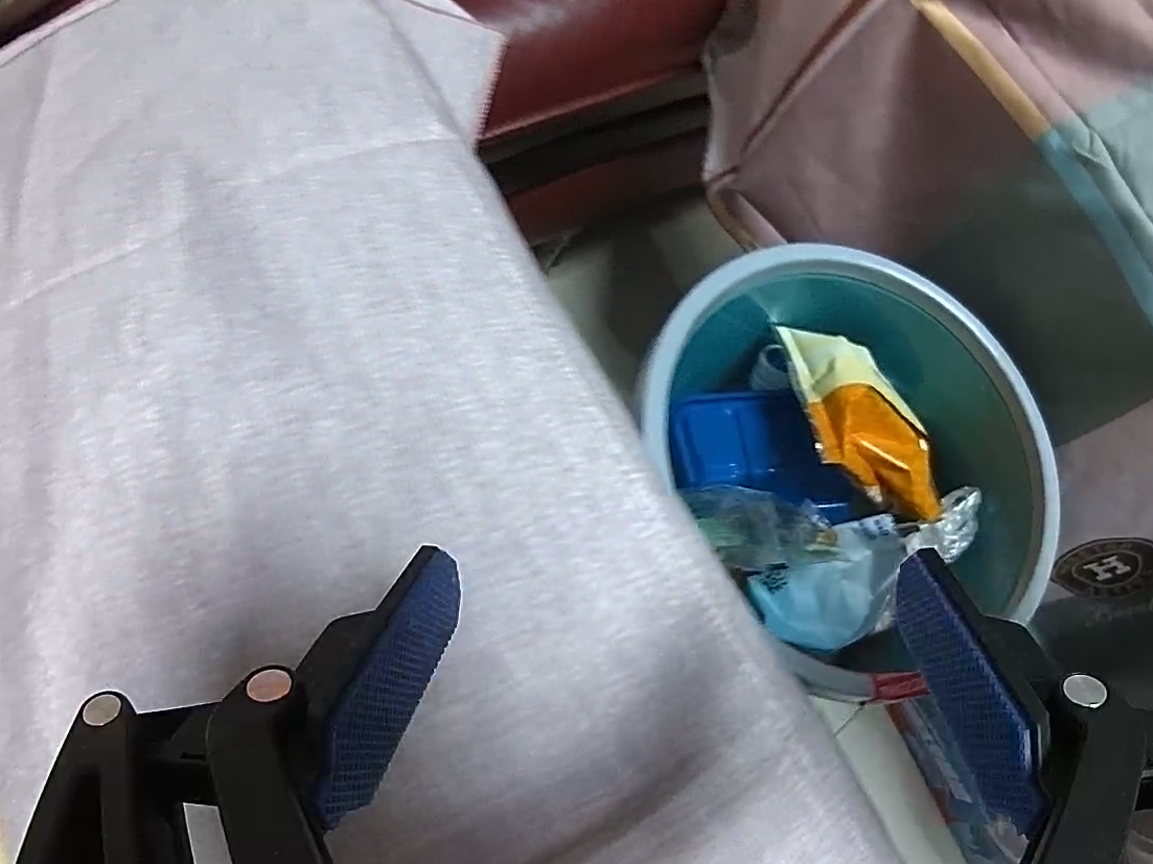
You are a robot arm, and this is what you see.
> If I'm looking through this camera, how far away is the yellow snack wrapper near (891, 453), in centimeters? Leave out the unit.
34.4
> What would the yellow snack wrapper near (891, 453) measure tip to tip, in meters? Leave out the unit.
0.138
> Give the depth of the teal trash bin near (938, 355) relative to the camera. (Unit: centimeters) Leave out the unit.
35.7
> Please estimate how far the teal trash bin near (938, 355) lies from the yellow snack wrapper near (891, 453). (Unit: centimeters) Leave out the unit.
6.7
